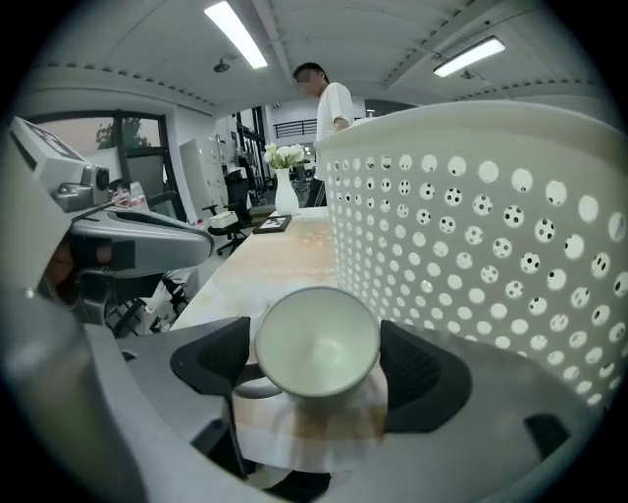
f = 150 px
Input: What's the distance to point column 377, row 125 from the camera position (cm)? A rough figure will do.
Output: 8 centimetres
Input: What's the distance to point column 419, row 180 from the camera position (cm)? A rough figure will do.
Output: 7 centimetres
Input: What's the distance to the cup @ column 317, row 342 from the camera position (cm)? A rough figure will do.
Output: 8 centimetres
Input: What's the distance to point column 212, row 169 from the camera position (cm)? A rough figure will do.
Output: 214 centimetres
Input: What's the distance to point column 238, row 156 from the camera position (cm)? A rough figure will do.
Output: 303 centimetres
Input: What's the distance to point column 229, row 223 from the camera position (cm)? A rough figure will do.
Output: 182 centimetres
